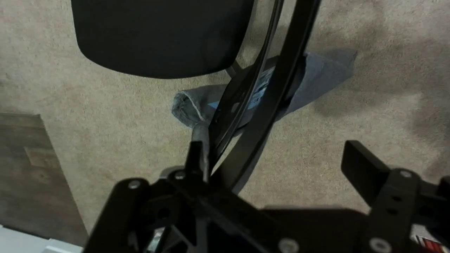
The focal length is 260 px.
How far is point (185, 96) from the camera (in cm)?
49.4
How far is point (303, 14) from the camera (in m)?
0.15
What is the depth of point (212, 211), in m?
0.09
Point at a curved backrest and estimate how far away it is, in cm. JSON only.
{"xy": [160, 39], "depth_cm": 59.6}
